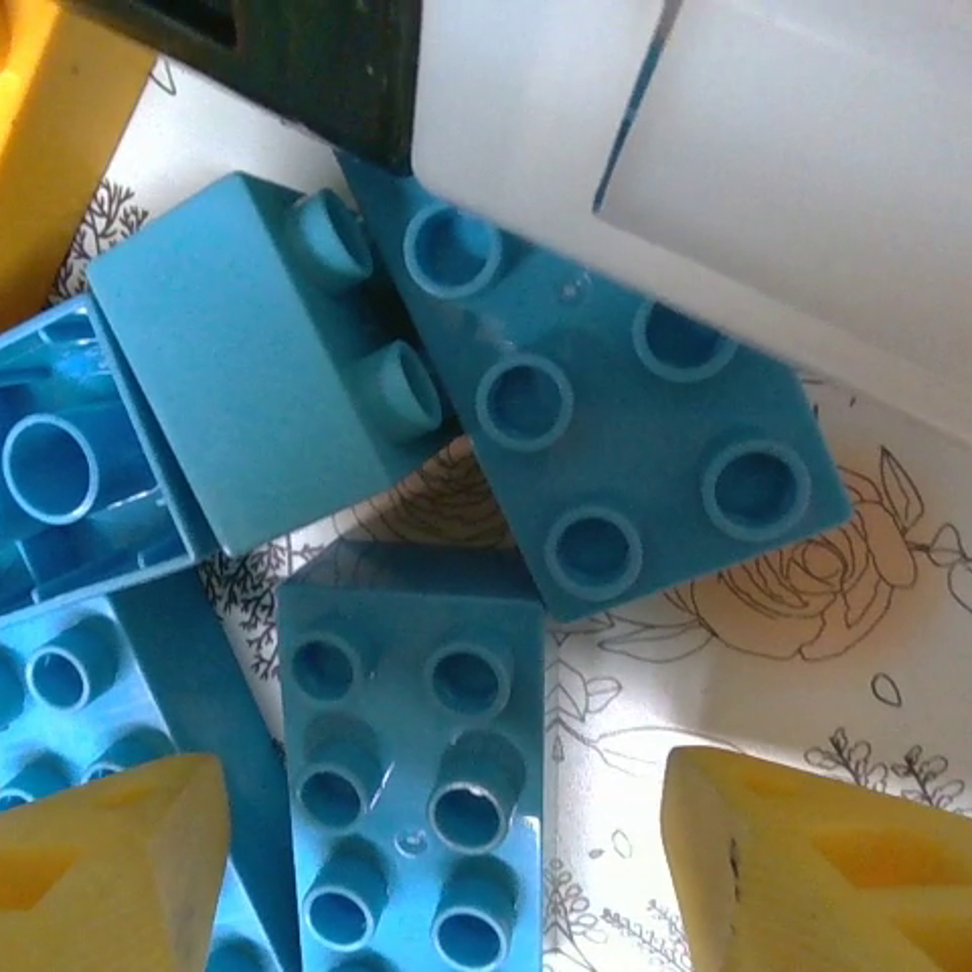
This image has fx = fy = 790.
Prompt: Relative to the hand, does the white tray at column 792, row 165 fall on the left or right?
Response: right

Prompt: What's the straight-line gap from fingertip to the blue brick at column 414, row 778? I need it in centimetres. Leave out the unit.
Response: 0.4

